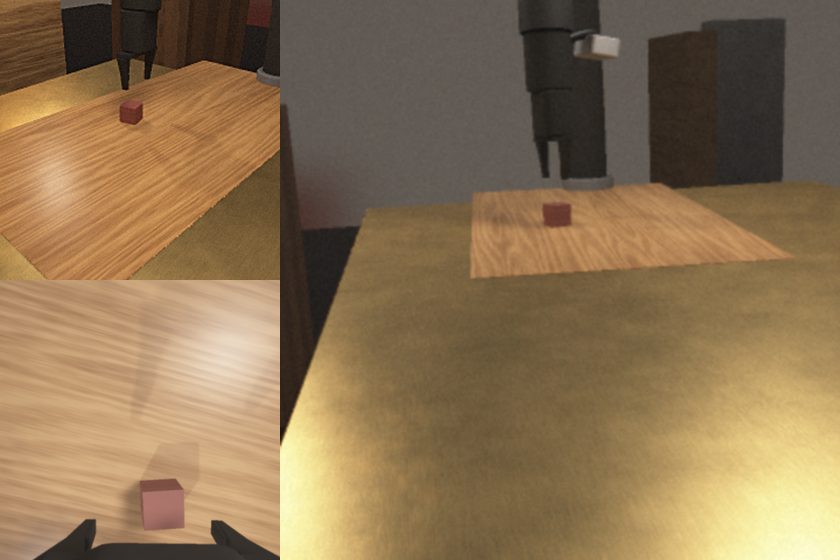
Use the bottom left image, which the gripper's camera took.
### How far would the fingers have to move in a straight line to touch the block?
0.033 meters.

